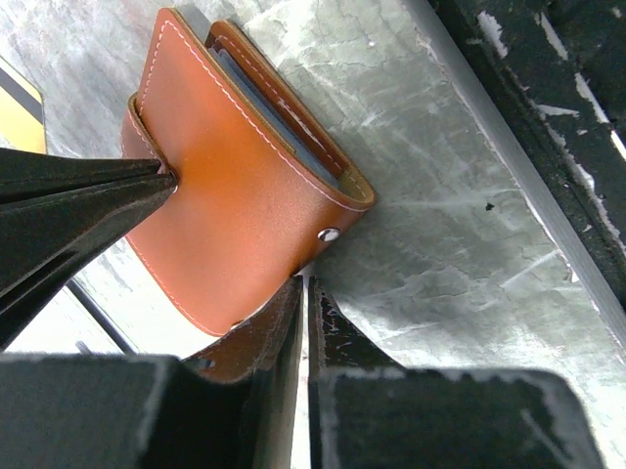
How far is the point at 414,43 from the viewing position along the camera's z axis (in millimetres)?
99

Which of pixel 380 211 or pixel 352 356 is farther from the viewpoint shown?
pixel 380 211

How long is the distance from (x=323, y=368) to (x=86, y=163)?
0.096 metres

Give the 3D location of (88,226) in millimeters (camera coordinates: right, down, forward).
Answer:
(-60, -2, 114)

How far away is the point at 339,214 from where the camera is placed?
0.387 ft

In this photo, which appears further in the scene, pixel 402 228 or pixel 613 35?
pixel 402 228

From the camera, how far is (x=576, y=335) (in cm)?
10.5

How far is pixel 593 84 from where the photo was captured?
0.268 feet

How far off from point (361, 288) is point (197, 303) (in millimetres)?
72

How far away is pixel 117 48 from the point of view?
0.161m

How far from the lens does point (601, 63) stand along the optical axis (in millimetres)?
79

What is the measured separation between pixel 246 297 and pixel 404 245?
63mm

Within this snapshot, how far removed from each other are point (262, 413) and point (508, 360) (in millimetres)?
86

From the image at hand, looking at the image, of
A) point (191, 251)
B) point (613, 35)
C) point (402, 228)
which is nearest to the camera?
point (613, 35)

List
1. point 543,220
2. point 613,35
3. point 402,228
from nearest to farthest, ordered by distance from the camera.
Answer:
point 613,35 < point 543,220 < point 402,228

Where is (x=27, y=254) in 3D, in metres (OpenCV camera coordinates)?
(-0.067, 0.005, 0.100)

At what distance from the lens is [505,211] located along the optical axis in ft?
0.337

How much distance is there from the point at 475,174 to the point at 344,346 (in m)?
0.054

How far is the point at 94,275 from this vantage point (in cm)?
26.4

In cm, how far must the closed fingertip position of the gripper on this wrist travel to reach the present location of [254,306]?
2.3

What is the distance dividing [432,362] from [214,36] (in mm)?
122

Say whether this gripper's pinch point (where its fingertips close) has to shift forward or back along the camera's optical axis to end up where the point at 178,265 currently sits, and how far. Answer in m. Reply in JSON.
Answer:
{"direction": "forward", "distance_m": 0.020}

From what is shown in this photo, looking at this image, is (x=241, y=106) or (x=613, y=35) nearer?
(x=613, y=35)

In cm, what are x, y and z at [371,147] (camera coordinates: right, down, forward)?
(1.6, -2.4, 11.7)

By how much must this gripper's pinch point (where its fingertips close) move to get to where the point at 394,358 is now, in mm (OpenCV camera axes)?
(31, 24, -4)

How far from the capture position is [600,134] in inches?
3.29

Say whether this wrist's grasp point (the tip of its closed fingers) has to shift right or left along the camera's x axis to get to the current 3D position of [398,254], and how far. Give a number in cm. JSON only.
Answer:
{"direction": "right", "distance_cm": 2.8}
